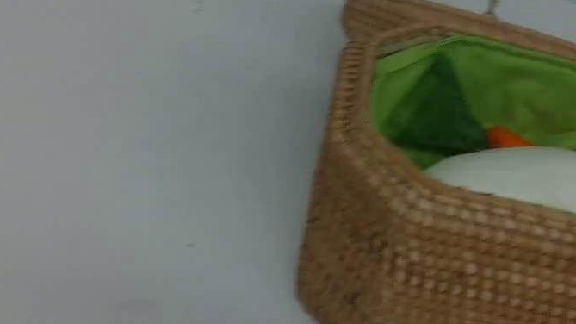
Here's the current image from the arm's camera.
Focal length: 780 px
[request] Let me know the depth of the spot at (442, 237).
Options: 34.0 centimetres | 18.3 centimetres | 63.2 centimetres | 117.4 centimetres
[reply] 34.0 centimetres
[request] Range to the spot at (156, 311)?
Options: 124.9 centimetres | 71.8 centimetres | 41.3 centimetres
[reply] 41.3 centimetres
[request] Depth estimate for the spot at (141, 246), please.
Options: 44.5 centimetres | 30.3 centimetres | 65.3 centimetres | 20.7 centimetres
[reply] 44.5 centimetres
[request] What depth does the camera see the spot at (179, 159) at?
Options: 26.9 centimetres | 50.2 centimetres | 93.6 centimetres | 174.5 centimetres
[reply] 50.2 centimetres
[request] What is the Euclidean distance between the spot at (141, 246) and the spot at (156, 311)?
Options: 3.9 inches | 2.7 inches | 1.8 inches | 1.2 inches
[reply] 1.8 inches
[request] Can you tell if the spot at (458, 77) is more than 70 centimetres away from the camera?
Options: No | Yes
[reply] No
